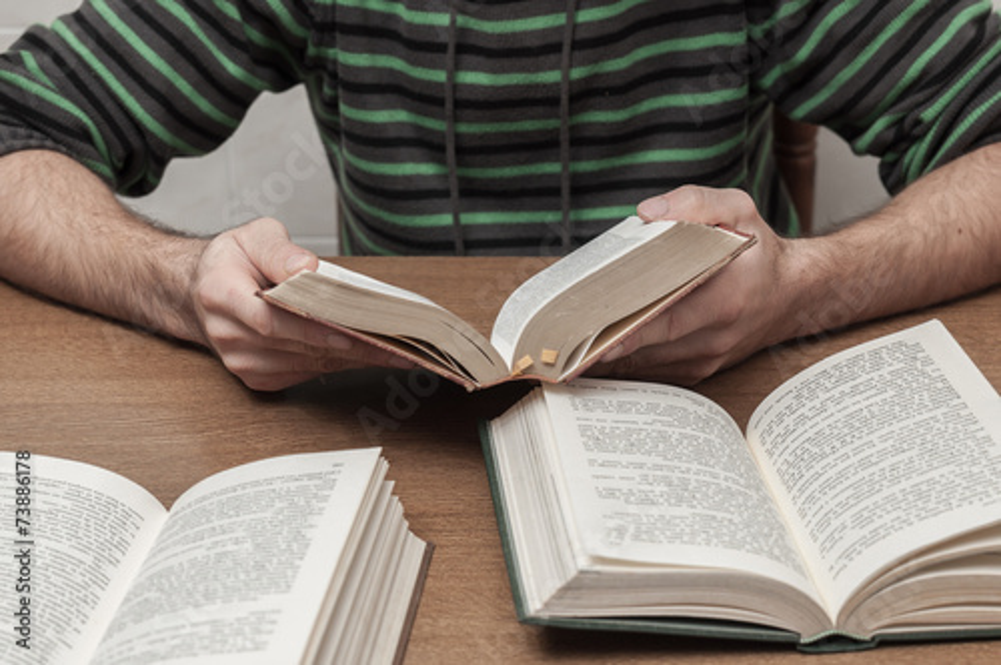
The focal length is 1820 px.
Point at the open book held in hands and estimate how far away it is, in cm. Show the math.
Pixel: (531, 313)
Edges: (271, 301), (751, 241)
Size in pixels = sqrt((751 - 271)**2 + (301 - 241)**2) = 484 px
Physical size ~ 25.5 cm
Depth = focal length * physical size / size in pixels = 1820 * 25.5 / 484 = 95.9 cm
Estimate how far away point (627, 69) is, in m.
1.243
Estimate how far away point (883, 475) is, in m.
0.897
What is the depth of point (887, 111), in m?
1.243
